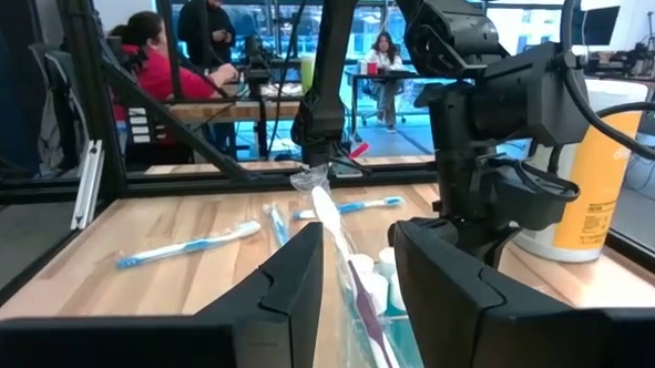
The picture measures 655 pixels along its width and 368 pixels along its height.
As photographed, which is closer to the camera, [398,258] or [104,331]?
[104,331]

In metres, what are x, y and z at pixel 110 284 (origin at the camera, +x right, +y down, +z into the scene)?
(-0.245, 0.113, 0.409)

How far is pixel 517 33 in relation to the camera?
14.656ft

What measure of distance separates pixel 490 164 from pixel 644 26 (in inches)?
172.45

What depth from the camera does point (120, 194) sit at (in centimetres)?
63.1

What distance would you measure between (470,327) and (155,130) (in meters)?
1.823

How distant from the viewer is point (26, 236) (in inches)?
20.30

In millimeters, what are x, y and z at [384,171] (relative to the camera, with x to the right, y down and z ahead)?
(114, -26, 726)

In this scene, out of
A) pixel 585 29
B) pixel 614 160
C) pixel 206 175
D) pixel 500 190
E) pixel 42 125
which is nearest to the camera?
pixel 500 190

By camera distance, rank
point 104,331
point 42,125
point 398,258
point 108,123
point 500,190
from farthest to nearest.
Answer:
point 42,125
point 108,123
point 500,190
point 398,258
point 104,331

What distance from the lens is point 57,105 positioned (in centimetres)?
194.3

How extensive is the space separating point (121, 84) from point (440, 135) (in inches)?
20.26

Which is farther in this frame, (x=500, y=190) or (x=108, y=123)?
(x=108, y=123)

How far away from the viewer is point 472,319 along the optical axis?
61 millimetres

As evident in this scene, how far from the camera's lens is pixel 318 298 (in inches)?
3.59

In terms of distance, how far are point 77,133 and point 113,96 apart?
69.85 inches

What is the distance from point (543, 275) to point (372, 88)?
3933 millimetres

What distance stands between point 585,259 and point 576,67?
0.949ft

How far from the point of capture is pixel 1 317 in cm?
36.0

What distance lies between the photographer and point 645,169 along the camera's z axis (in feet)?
9.778

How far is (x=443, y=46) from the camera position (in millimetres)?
315

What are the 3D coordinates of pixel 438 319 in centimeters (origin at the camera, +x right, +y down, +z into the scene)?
(2.3, 2.8, 7.6)

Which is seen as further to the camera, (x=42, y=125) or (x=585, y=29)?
(x=585, y=29)
